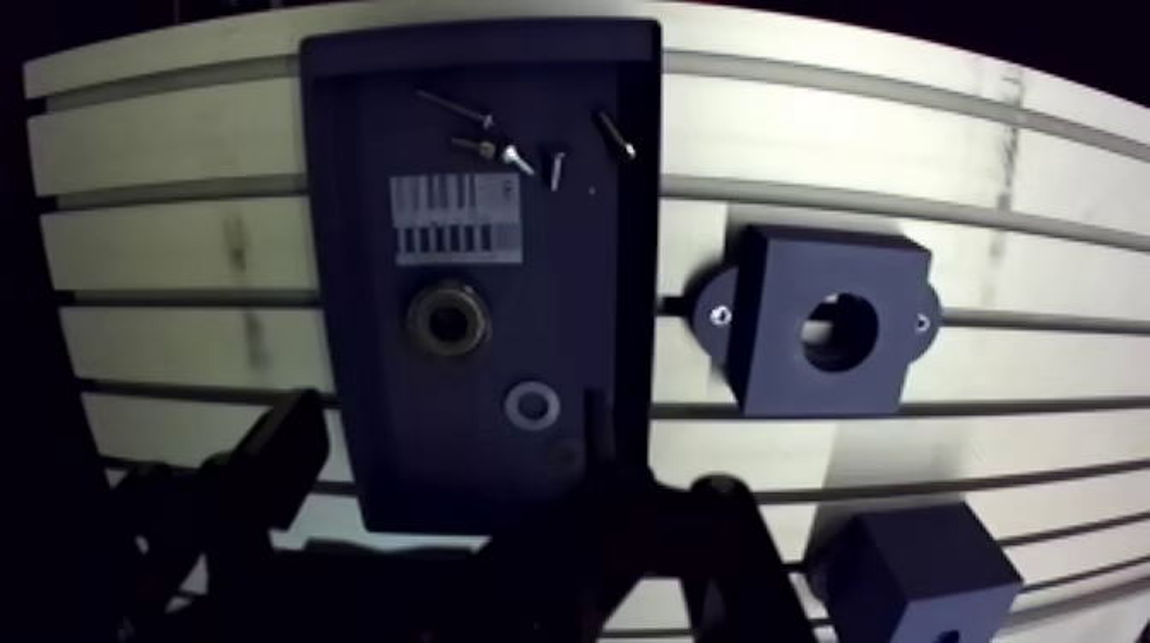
- Up or down: where is the dark blue cube-shaped block seen at [916, 582] in the image relative to the white barcode label?
- Down.
- Taking the dark blue cube-shaped block seen at [916, 582] as the fixed target, in which direction, right or left, must the white barcode label travel within the frame?
- Right.
- Check this for me: is the white barcode label wider than 7 cm? Write 1 for yes and 0 for no.
- 0
